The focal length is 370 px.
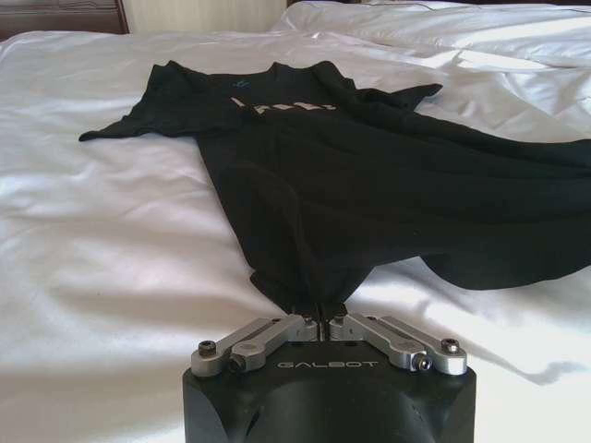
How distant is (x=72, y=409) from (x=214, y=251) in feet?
0.394

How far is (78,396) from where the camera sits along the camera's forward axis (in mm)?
170

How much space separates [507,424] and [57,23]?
10.468ft

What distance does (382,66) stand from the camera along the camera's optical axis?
2.792 ft

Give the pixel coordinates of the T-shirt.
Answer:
(370, 185)

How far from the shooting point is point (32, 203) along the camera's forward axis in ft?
1.005

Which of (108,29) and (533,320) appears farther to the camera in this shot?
(108,29)

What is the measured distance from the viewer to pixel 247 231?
0.273 metres

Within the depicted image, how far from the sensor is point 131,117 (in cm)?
50.0

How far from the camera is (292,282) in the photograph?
0.232 meters

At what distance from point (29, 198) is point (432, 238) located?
13.19 inches

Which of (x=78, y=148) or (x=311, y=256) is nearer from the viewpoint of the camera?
(x=311, y=256)

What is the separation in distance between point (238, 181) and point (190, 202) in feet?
0.144

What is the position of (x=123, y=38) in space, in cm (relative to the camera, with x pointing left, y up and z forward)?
(59.8, 64.7, 123.9)

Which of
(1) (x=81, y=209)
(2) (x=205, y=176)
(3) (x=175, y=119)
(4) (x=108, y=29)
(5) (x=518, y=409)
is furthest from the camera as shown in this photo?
(4) (x=108, y=29)

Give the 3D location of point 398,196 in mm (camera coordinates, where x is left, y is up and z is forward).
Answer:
(-91, 27, 326)

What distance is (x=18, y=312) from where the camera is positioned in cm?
21.2

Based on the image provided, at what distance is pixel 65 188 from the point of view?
1.070 ft
